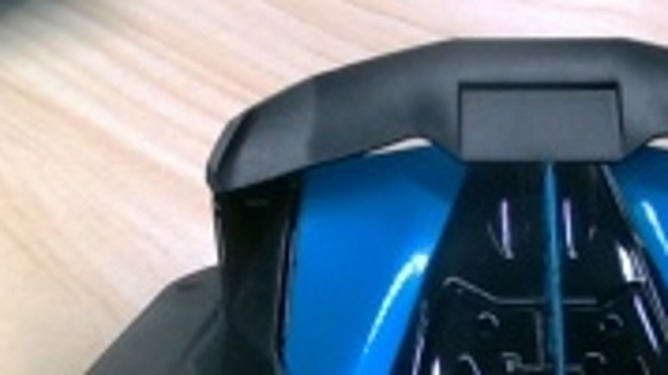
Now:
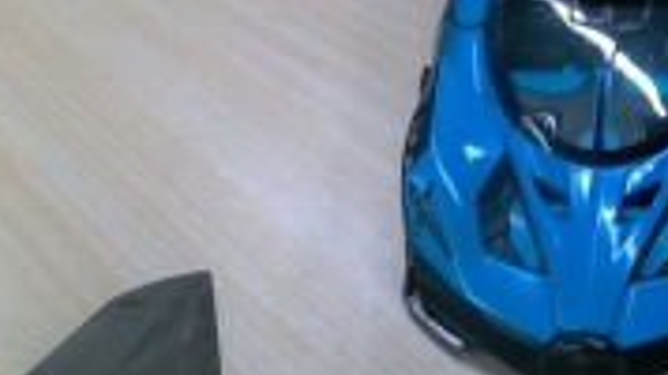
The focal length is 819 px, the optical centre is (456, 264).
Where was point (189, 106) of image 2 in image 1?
out of view
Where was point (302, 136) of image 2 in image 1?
out of view
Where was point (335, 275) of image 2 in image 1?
out of view
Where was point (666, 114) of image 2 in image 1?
out of view
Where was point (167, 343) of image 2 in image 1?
on the gripper
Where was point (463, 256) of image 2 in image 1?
out of view
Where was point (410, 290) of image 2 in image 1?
out of view
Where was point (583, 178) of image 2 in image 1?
out of view
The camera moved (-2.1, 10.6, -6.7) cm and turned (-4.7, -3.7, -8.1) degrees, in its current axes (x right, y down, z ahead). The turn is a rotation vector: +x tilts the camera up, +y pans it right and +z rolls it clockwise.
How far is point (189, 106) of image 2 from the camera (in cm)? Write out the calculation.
Same point in image 1: out of view, so can't triangulate
Estimated depth: about 18.6 cm
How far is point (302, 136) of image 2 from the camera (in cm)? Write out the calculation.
Same point in image 1: out of view, so can't triangulate
Estimated depth: about 17.7 cm
